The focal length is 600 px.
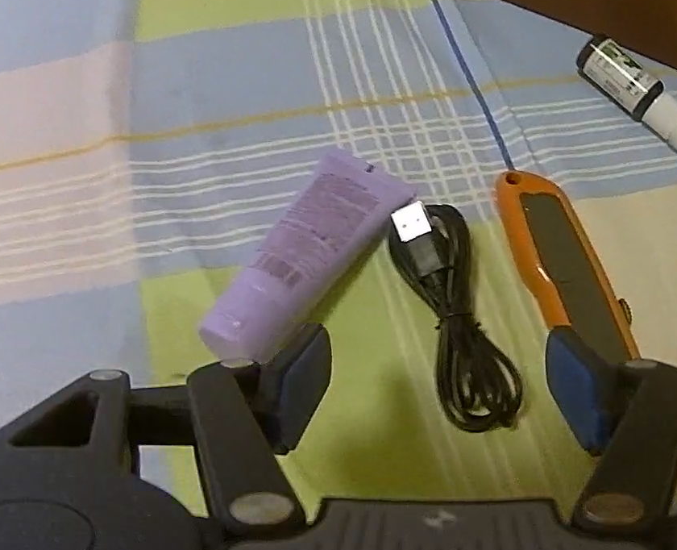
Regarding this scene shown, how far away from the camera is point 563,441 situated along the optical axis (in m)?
0.218

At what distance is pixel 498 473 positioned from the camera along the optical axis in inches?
8.44

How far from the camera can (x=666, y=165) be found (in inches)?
10.62

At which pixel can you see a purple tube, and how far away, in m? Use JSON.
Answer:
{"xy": [306, 275], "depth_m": 0.226}

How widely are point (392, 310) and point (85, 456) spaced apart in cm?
18.0

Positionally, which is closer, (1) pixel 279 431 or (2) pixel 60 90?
(1) pixel 279 431

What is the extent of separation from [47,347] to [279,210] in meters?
0.120

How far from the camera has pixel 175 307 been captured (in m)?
0.245

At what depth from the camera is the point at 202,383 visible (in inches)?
3.97

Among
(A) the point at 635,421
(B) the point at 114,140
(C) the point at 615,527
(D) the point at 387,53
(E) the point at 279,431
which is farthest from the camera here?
(D) the point at 387,53

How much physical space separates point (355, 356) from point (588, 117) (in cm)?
17.3

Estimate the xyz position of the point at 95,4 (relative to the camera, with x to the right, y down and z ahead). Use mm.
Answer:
(-157, -159, 324)

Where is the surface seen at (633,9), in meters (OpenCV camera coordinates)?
(0.160, -0.144, 0.278)

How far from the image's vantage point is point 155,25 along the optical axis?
314mm

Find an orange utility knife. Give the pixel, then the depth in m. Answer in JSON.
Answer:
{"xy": [564, 260], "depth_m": 0.234}

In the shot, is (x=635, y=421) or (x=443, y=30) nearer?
(x=635, y=421)

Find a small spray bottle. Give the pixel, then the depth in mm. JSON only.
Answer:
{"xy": [649, 102], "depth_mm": 266}

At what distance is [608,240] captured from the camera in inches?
9.97

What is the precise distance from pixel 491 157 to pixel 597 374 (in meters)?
0.188

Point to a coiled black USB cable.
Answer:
(455, 323)

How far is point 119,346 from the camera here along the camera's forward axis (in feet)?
0.779
